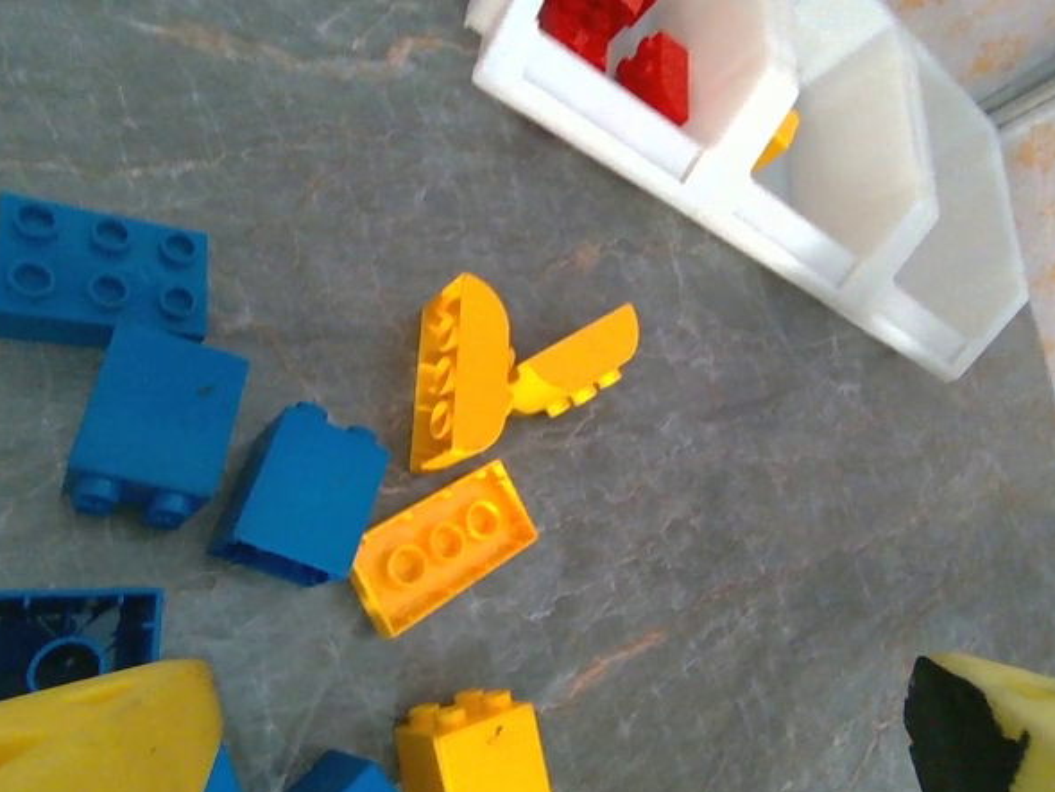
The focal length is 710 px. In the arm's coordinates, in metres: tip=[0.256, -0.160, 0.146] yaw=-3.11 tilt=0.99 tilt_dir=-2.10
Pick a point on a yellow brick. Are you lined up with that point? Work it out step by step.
Yellow brick: at (480, 782)
Where the gripper would land if it went straight down: (258, 688)
Gap right in the picture ≈ 0.054 m
Gap up in the picture ≈ -0.025 m
Picture right, in the arm's axes = (cos(yaw), sin(yaw)) = (cos(-3.11), sin(-3.11)) = (-1.000, -0.032)
Picture up, in the arm's axes = (-sin(yaw), cos(yaw)) = (0.032, -1.000)
Move = gap right * picture right + gap up * picture up = 0.054 * (-1.000, -0.032) + (-0.025) * (0.032, -1.000) = (-0.055, 0.023) m
New position = tip + move = (0.256, -0.160) + (-0.055, 0.023) = (0.201, -0.137) m
Distance to move = sqrt((-0.055)^2 + 0.023^2) = 0.060 m
Lined up (within 0.02 m)? 0.060 >= 0.02, so no
